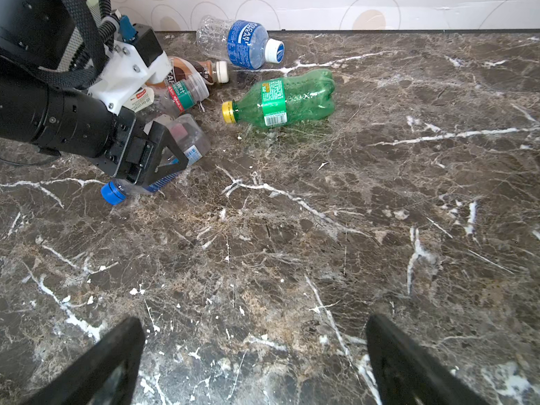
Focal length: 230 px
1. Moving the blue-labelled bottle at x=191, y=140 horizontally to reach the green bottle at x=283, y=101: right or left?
right
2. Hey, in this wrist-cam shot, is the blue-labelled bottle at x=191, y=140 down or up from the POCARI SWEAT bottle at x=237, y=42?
down
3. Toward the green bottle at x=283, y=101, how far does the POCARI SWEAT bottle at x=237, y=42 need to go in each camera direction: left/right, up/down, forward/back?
right 6.7 centimetres, then down 11.8 centimetres, then back 7.0 centimetres
